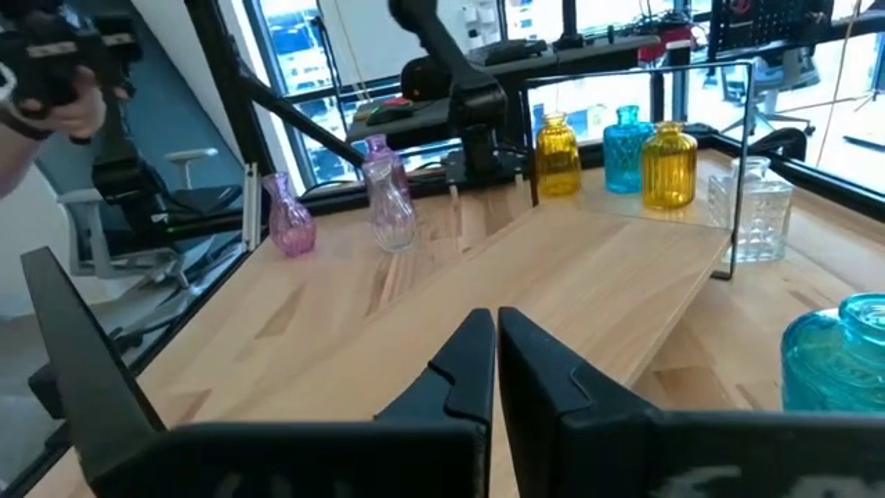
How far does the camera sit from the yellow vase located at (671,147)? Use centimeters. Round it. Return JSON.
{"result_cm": 52}

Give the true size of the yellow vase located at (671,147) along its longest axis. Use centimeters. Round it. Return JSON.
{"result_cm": 10}

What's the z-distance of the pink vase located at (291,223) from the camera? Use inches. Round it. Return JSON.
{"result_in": 24}

